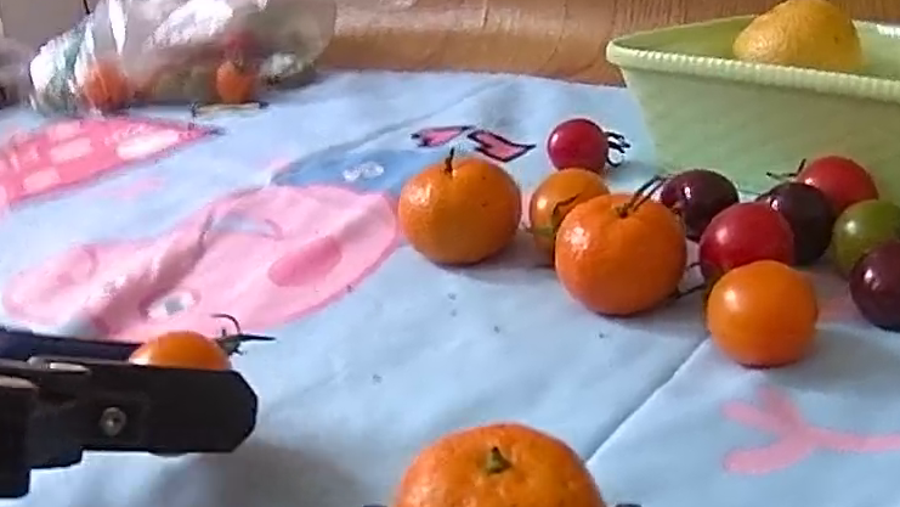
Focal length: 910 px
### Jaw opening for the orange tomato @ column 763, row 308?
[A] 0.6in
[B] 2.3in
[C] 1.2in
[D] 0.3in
C

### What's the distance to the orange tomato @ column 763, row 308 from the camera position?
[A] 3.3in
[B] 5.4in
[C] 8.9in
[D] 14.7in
C

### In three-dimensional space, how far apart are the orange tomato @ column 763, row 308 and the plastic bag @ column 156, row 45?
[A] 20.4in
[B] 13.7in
A

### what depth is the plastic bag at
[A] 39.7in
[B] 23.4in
B

